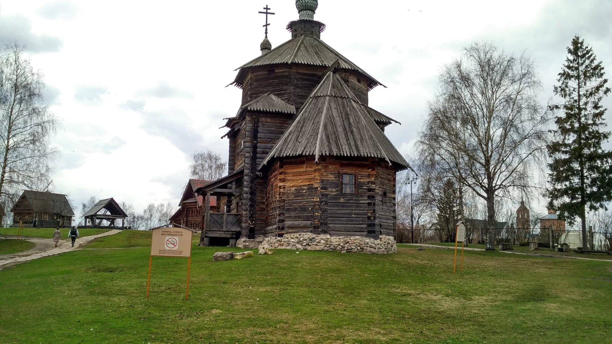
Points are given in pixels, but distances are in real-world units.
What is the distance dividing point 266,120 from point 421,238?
112ft

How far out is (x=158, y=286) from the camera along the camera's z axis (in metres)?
14.1

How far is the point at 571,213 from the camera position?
31688 millimetres

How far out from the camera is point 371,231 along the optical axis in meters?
22.8

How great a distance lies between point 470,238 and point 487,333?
41754 mm

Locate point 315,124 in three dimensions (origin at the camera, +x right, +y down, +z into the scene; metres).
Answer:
(0.47, -2.48, 24.52)

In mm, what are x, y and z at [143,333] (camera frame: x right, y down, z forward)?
(-3331, 3305, 9695)

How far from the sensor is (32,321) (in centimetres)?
1049

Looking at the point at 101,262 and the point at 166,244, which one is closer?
the point at 166,244

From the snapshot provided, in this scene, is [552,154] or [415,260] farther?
[552,154]

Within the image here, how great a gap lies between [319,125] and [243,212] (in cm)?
679

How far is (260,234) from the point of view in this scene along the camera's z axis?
1056 inches

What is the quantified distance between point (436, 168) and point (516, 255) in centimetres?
731

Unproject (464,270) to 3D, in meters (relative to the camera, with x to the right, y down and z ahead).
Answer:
(6.60, 4.10, 19.69)

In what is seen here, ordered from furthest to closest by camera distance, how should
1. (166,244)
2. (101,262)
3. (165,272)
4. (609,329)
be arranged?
(101,262), (165,272), (166,244), (609,329)

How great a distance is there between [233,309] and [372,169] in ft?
42.7

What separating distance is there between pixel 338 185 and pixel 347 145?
200 cm

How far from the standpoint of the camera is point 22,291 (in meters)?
14.0

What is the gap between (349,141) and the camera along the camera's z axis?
23359 mm

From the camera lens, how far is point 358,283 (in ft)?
51.9

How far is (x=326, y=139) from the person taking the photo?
23.2m

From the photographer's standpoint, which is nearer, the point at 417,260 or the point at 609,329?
the point at 609,329

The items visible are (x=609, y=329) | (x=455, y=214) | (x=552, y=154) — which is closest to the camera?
(x=609, y=329)
